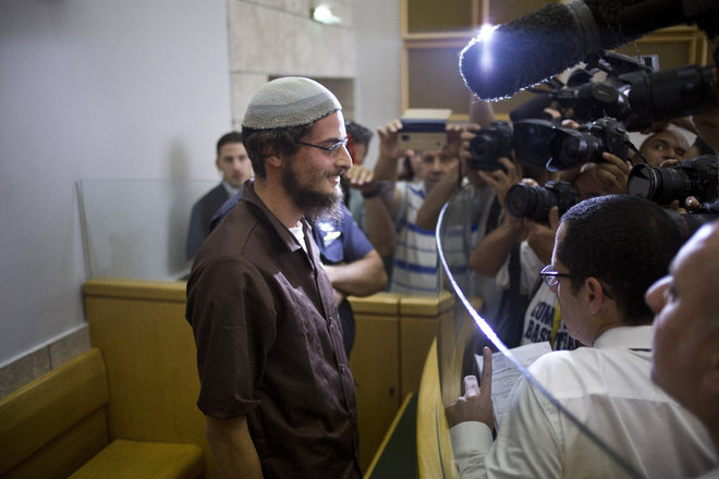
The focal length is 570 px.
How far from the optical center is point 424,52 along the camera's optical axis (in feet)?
17.4

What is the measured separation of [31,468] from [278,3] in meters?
3.21

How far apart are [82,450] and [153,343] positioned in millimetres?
484

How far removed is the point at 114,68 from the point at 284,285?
175 centimetres

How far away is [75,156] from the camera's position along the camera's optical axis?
7.47 ft

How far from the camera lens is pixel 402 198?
2.68 metres

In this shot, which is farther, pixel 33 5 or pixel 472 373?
pixel 33 5

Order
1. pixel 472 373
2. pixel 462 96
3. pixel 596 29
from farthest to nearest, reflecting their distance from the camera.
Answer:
1. pixel 462 96
2. pixel 472 373
3. pixel 596 29

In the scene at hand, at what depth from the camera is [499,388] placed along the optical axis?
2.91 ft

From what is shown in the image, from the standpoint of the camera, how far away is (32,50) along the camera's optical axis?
2.05 meters

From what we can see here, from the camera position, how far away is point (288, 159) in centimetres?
139

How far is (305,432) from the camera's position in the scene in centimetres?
129

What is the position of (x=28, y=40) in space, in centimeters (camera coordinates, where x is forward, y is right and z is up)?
(204, -118, 71)

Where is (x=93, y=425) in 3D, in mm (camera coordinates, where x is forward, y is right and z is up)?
(2328, -1085, -757)

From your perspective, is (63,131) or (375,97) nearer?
(63,131)

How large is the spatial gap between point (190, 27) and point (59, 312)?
1687 millimetres

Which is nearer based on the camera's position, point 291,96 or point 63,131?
point 291,96

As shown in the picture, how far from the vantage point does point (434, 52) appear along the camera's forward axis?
529cm

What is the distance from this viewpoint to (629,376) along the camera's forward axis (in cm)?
81

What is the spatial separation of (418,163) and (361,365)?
1.14 meters

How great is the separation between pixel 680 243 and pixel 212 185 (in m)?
2.40

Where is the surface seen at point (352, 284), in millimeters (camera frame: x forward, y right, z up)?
(1869, -23, -148)

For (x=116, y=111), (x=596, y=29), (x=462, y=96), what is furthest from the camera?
(x=462, y=96)
